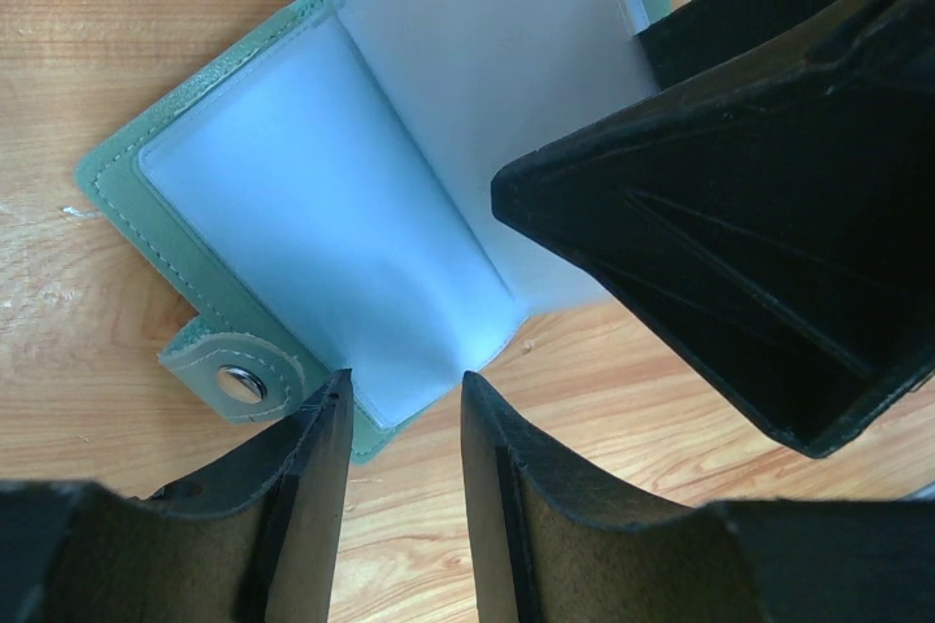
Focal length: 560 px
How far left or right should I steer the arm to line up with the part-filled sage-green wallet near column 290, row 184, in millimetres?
left: 26 mm
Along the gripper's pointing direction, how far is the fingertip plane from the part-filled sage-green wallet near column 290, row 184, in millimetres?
26 mm
